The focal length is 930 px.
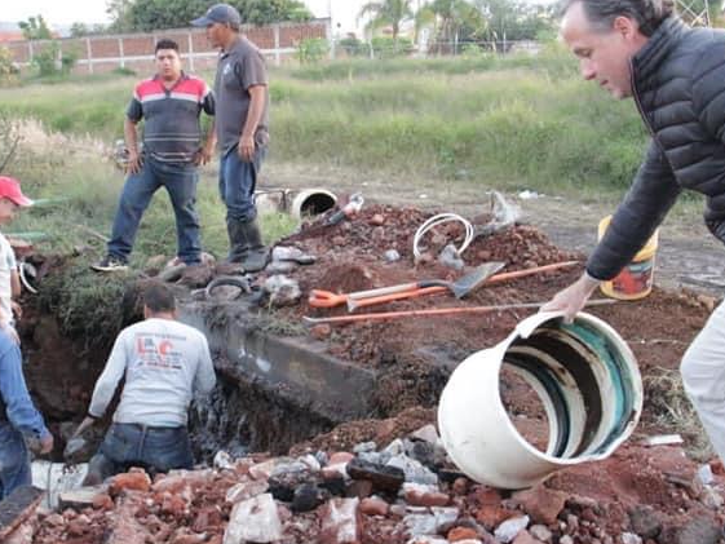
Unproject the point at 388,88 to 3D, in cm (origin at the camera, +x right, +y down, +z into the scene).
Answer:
(50, -361, 1836)

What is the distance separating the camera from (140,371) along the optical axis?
4.84m

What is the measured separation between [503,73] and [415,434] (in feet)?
52.8

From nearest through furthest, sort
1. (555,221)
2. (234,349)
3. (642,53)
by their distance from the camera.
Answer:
(642,53) < (234,349) < (555,221)

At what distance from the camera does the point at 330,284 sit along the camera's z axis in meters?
5.93

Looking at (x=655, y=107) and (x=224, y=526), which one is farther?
(x=224, y=526)

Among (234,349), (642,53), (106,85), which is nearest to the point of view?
(642,53)

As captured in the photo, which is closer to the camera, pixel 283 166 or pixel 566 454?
pixel 566 454

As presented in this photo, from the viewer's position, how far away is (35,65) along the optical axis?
40.4 metres

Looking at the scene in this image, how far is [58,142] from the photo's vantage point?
572 inches

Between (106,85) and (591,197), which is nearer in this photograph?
(591,197)

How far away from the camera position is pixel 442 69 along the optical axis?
23864 millimetres

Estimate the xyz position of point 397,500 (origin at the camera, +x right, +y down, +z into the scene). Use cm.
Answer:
(12, 78, 320)

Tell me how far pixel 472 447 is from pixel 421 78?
55.7 ft

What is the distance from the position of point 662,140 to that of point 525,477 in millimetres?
1168

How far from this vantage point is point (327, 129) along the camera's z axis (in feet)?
53.9

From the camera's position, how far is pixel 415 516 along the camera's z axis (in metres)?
3.05

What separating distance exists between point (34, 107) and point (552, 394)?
22.8 metres

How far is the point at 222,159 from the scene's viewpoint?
22.0 ft

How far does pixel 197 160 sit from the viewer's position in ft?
22.9

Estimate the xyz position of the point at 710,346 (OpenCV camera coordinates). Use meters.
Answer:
(0.97, 0.21, 2.64)

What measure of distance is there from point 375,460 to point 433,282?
2501mm

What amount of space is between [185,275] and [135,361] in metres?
1.96
